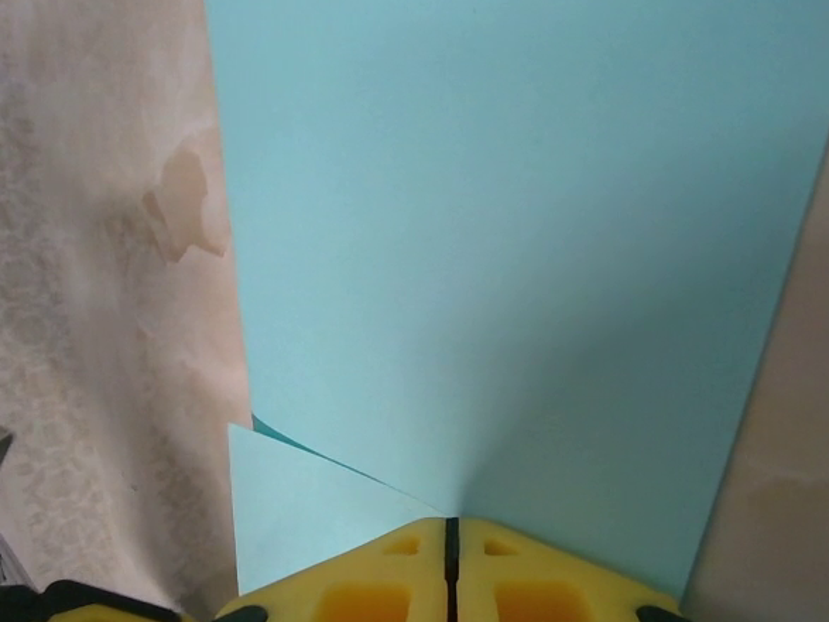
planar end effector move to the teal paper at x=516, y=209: right: 0 inches and up: 2 inches
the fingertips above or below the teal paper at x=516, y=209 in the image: below
